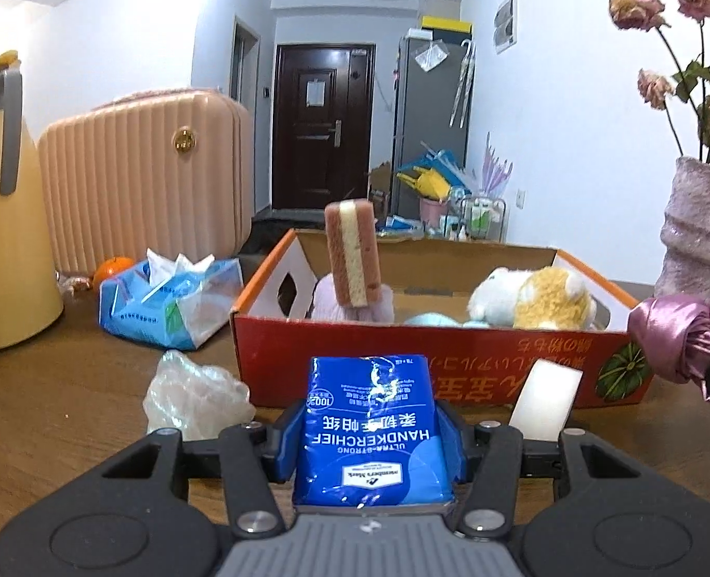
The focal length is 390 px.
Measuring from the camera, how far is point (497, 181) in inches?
83.52

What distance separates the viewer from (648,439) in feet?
0.724

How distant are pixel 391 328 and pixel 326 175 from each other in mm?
4719

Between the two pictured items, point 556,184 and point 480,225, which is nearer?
point 556,184

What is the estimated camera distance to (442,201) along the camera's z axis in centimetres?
252.6

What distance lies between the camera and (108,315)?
33.8 centimetres

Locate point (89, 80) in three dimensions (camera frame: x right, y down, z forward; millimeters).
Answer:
(-2091, -1663, 2187)

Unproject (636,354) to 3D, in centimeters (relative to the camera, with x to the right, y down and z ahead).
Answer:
(21.8, 4.8, 24.0)

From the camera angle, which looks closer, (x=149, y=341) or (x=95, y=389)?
(x=95, y=389)

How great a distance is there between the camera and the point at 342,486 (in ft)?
0.366

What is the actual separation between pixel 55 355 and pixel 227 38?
11.167ft

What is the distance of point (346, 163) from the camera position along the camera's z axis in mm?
4649

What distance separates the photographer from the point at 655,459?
7.89 inches

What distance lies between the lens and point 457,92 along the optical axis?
2690 millimetres

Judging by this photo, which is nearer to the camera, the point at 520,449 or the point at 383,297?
the point at 520,449

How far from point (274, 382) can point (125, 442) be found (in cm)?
11.5

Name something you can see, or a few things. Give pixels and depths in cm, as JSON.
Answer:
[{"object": "blue tissue pack", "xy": [372, 434], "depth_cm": 12.9}]
